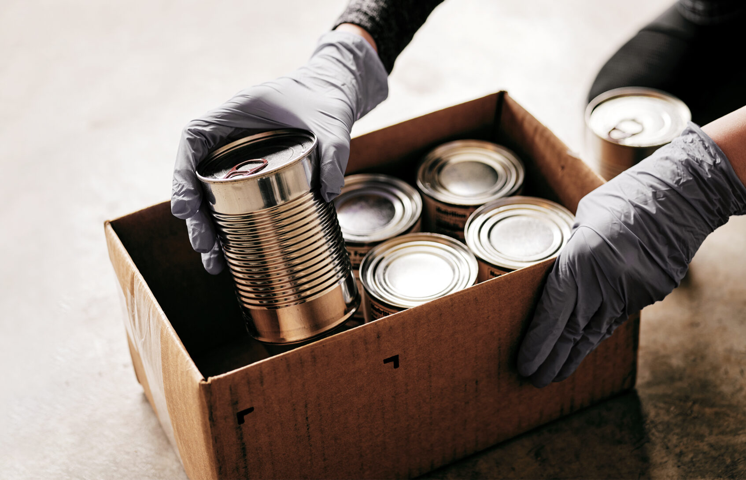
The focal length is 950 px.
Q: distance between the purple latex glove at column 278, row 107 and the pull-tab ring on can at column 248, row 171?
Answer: 7.4 centimetres.
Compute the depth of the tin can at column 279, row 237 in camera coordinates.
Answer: 54.2 centimetres.
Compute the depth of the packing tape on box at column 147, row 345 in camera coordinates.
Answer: 58.7 centimetres.
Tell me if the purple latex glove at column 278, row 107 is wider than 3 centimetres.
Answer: Yep.
